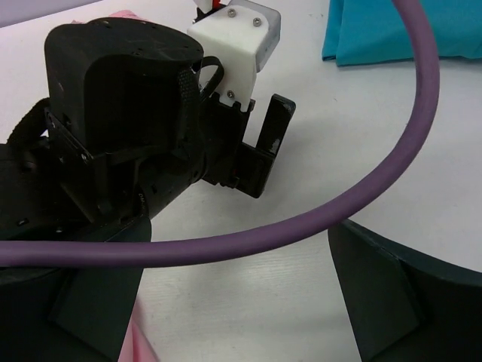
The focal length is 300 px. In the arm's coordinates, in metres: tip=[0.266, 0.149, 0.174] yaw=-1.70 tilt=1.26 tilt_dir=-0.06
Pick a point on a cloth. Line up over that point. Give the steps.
Cloth: at (365, 30)
Going straight down, the gripper lands at: (273, 259)
Gap right in the image ≈ 0.128 m
Gap up in the image ≈ 0.265 m
Image right, in the arm's axes = (cos(yaw), sin(yaw)) = (cos(-1.70), sin(-1.70)) = (-0.129, -0.992)
Image up, in the arm's axes = (-sin(yaw), cos(yaw)) = (0.992, -0.129)
Move = gap right × image right + gap up × image up = 0.128 × (-0.129, -0.992) + 0.265 × (0.992, -0.129) = (0.246, -0.161) m
Target = tip + move = (0.266, 0.149) + (0.246, -0.161) = (0.512, -0.012) m
Distance to move = √(0.246² + (-0.161)²) = 0.294 m
Already lined up (within 0.02 m)? 0.294 ≥ 0.02, so no
